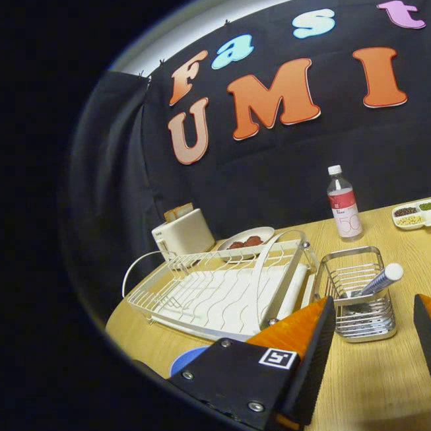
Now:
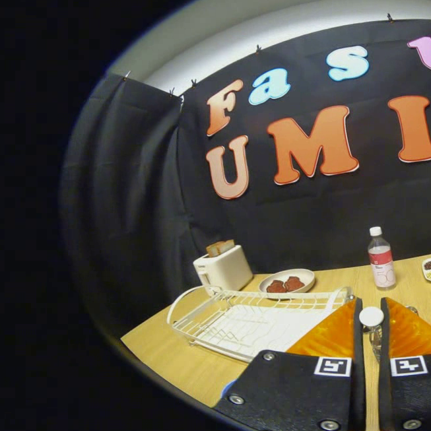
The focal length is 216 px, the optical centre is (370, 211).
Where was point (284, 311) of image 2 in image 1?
[240, 272]
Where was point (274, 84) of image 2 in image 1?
[238, 48]
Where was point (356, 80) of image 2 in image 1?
[321, 36]
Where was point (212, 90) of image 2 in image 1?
[177, 65]
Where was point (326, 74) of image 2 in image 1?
[290, 33]
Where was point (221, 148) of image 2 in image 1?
[182, 115]
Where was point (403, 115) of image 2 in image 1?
[368, 64]
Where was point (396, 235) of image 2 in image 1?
[362, 183]
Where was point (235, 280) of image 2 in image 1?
[194, 246]
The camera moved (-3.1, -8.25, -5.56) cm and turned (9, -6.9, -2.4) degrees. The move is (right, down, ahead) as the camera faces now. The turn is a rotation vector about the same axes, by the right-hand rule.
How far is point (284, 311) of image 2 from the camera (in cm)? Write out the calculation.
In image 1: (240, 272)
Lens distortion: too large to triangulate
Depth ≈ 44.9 cm
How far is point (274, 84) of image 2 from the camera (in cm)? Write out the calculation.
In image 1: (238, 48)
Lens distortion: too large to triangulate
Depth ≈ 73.3 cm
